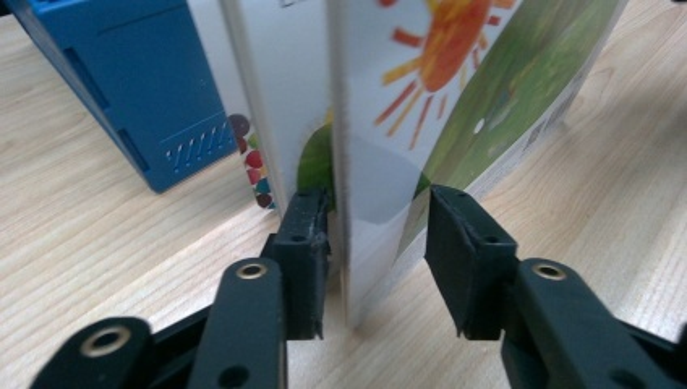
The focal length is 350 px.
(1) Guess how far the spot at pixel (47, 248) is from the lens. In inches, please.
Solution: Around 6.4 inches.
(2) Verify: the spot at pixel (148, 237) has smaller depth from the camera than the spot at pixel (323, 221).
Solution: no
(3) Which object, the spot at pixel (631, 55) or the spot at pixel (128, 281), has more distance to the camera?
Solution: The spot at pixel (631, 55) is further.
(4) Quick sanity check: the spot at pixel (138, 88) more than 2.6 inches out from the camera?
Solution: yes
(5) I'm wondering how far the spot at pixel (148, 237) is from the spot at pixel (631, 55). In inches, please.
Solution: About 13.2 inches apart.
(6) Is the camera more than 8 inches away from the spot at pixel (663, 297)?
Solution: no
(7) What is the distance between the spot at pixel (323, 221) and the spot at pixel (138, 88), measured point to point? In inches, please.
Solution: roughly 4.5 inches
